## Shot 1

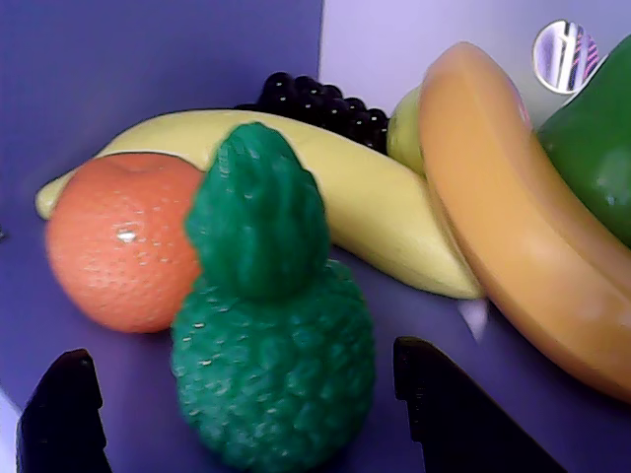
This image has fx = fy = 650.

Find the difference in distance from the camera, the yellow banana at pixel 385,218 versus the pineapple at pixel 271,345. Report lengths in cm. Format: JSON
{"value_cm": 8.6}
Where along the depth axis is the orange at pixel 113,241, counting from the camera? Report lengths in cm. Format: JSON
{"value_cm": 14.9}
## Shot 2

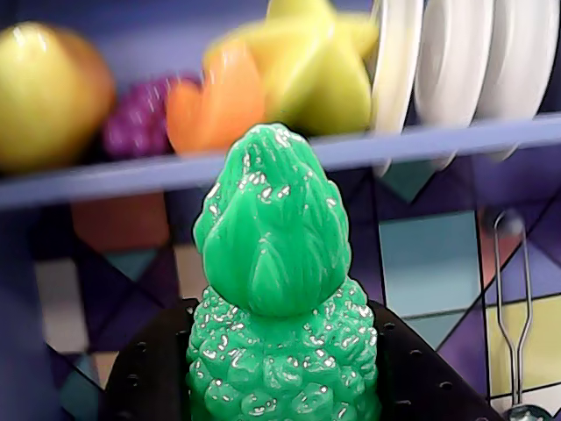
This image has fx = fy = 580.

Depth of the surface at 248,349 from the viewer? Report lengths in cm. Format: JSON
{"value_cm": 10.7}
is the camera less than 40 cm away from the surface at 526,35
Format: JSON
{"value": true}
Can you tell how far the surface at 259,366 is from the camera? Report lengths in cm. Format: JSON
{"value_cm": 10.5}
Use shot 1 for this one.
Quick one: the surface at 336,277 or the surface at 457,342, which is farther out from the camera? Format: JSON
{"value": "surface at 457,342"}
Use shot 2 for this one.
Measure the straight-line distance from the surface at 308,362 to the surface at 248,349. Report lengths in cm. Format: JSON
{"value_cm": 1.1}
